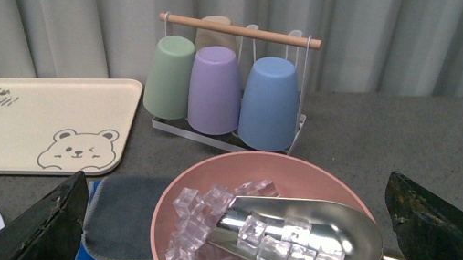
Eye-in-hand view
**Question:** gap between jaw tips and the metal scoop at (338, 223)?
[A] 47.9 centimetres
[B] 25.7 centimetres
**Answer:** [B] 25.7 centimetres

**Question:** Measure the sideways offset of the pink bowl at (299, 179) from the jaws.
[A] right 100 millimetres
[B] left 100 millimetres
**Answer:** [A] right 100 millimetres

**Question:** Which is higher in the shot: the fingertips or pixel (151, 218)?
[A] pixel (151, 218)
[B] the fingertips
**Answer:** [B] the fingertips

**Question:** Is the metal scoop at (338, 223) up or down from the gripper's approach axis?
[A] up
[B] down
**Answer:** [B] down

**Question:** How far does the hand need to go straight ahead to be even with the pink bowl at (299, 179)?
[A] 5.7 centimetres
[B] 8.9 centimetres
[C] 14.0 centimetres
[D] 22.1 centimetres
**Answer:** [D] 22.1 centimetres

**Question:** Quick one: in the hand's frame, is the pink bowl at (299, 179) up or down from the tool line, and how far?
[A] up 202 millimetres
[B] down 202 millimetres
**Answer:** [B] down 202 millimetres

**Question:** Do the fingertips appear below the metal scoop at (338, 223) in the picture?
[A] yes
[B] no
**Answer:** [B] no

